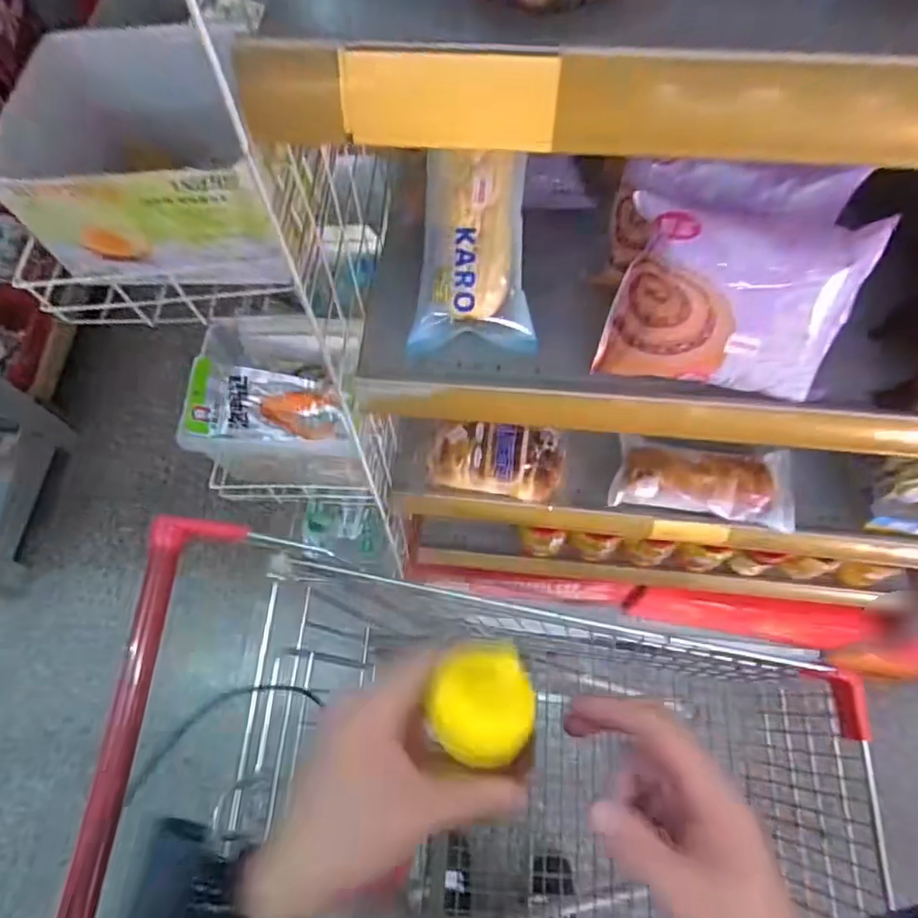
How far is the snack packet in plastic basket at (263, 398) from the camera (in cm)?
66.6
